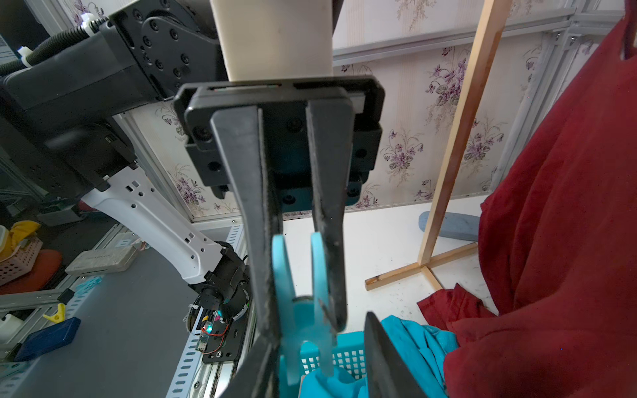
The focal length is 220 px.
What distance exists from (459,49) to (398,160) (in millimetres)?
277

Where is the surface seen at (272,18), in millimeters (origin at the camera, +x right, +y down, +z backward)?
(-22, -76, -101)

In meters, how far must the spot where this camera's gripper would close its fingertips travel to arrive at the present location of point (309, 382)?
0.275

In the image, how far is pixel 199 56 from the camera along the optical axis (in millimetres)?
162

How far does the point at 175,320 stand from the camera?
1.604ft

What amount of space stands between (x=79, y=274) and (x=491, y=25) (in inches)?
39.18

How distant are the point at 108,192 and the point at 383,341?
14.52 inches

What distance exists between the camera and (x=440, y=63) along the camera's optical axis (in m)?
0.516

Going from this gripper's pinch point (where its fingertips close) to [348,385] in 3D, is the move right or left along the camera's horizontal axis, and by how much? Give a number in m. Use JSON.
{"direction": "right", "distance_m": 0.036}

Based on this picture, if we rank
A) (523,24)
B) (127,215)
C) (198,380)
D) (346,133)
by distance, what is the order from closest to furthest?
(346,133) → (127,215) → (198,380) → (523,24)

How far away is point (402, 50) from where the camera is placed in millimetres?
473

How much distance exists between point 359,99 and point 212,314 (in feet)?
1.738

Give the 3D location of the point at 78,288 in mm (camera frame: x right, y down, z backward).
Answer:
(-638, 223, -587)

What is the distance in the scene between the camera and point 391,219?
0.632 meters

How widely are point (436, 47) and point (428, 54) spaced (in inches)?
1.21

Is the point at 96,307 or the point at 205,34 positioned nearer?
the point at 205,34

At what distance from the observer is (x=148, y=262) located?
0.629 m

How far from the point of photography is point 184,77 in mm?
177

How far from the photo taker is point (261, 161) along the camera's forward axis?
84 mm

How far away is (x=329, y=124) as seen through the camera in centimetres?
9.1

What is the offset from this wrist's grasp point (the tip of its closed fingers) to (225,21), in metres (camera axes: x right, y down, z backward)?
(-0.043, -0.123, -0.003)

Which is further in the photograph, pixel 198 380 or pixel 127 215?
pixel 198 380

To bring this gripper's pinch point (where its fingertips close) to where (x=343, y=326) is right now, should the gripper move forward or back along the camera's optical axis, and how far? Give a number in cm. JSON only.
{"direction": "back", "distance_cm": 2.0}

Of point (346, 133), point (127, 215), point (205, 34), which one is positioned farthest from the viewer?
point (127, 215)

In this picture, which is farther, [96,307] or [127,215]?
[96,307]

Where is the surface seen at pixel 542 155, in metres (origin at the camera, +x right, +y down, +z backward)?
(0.335, -0.059, -0.338)

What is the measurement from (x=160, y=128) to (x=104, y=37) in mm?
483
